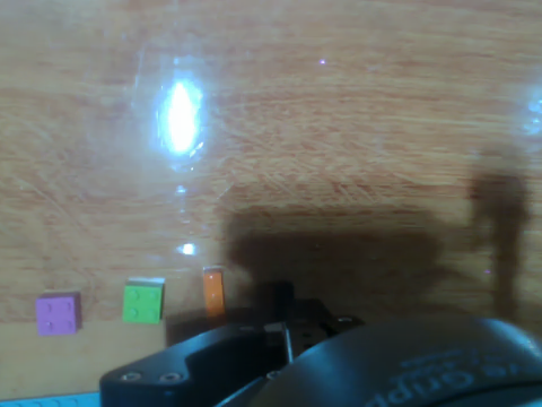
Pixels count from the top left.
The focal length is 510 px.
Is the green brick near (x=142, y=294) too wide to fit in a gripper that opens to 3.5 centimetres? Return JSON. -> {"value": false}
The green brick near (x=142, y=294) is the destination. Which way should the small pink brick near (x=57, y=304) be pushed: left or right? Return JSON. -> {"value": "right"}
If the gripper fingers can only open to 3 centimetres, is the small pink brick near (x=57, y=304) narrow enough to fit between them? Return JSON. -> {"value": true}
